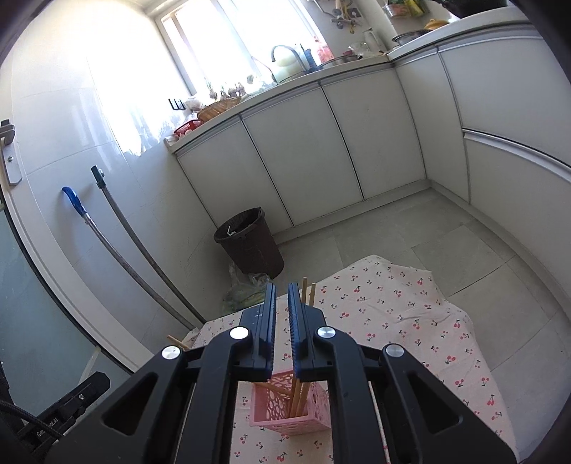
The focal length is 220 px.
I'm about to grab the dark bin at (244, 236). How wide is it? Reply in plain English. About 21.0 cm.
